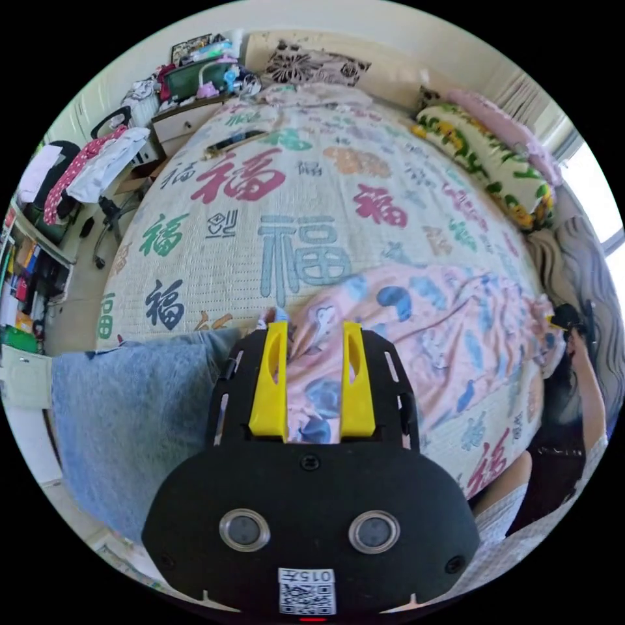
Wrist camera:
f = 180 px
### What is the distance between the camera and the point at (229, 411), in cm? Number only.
6.4

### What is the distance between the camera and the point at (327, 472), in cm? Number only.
4.3

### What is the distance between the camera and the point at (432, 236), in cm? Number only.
26.8

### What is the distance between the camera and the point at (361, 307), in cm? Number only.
21.5

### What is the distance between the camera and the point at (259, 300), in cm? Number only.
19.9

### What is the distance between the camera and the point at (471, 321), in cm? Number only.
23.5

